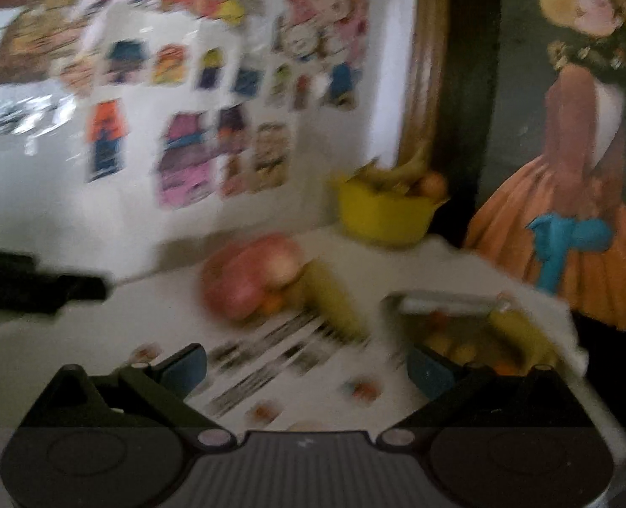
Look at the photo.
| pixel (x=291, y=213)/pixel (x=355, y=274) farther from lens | Pixel (x=291, y=213) |
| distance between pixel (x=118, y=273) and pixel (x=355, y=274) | 12 inches |
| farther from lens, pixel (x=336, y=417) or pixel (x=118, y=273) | Pixel (x=118, y=273) |
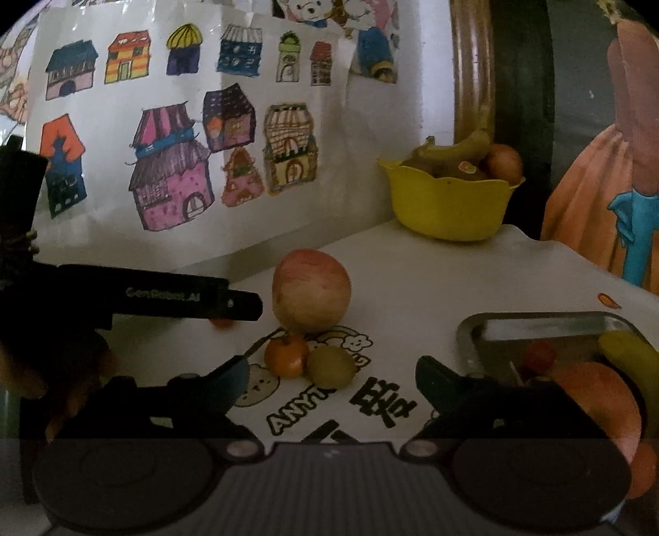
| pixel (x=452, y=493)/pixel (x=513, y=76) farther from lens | Pixel (x=513, y=76) |
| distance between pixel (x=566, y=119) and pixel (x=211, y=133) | 28 inches |
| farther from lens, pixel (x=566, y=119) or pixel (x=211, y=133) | Pixel (x=566, y=119) |
